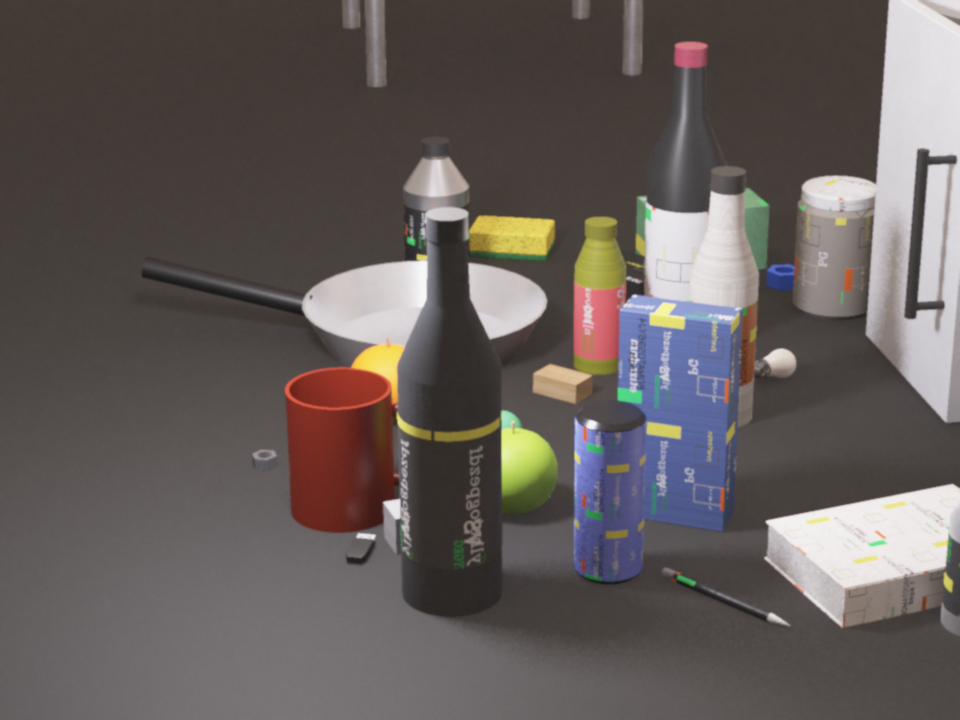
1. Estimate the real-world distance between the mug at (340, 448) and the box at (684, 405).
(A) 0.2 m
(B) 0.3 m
(B) 0.3 m
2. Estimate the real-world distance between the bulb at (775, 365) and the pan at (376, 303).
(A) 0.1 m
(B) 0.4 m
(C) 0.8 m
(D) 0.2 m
(B) 0.4 m
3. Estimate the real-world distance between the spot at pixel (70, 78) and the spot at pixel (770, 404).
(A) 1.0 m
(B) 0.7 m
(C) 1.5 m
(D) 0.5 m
(C) 1.5 m
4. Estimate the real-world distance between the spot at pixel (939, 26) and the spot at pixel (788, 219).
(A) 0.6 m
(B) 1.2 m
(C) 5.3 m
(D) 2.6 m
(A) 0.6 m
